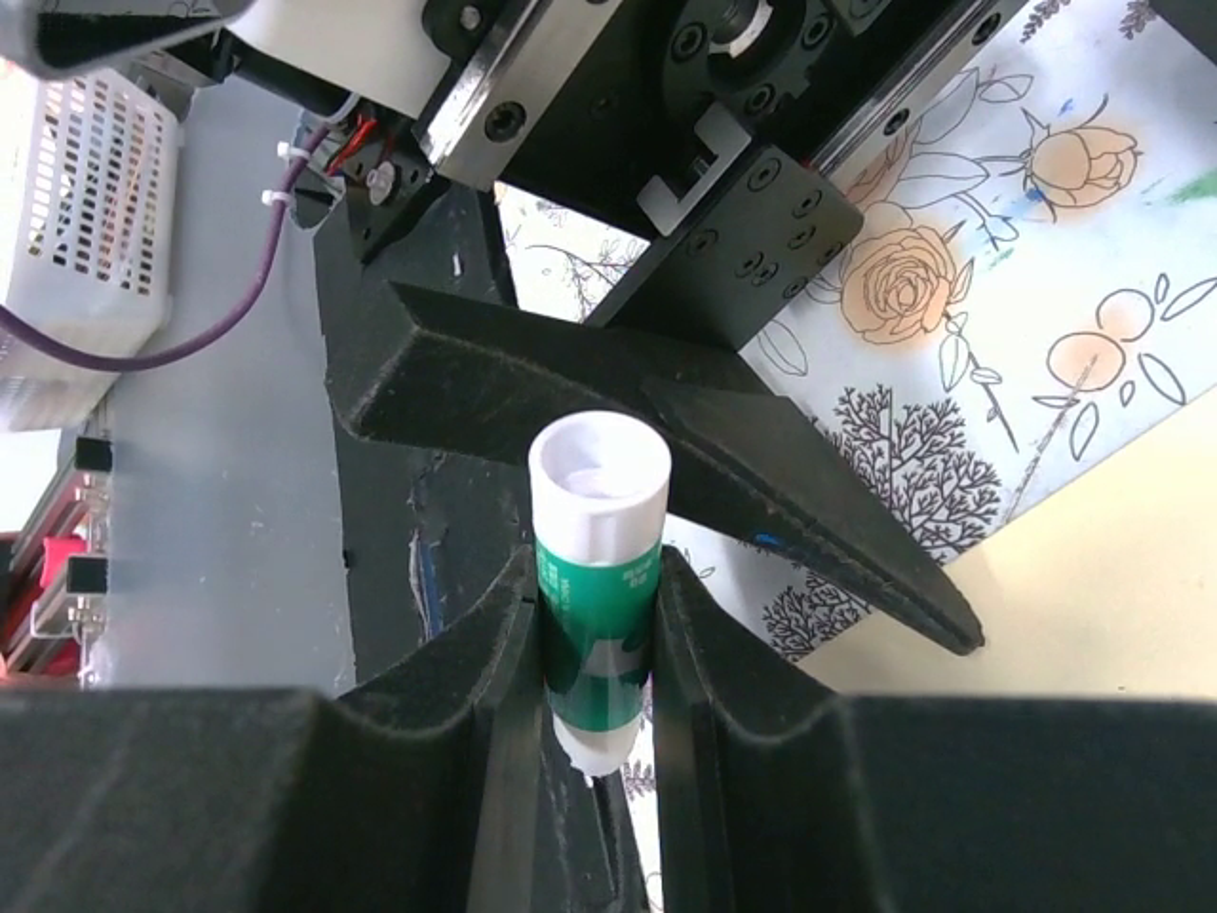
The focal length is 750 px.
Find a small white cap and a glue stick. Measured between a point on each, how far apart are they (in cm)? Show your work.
Small white cap: at (598, 752), depth ≈ 14.0 cm
Glue stick: at (598, 465), depth ≈ 10.8 cm
Offset across the image ≈ 5.4 cm
Depth offset = 14.0 - 10.8 = 3.2 cm
Total distance = √(offset across the image² + depth offset²) = √(5.4² + 3.2²) = 6.3 cm
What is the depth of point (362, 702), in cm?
7.2
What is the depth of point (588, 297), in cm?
23.6
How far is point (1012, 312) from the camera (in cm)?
14.8
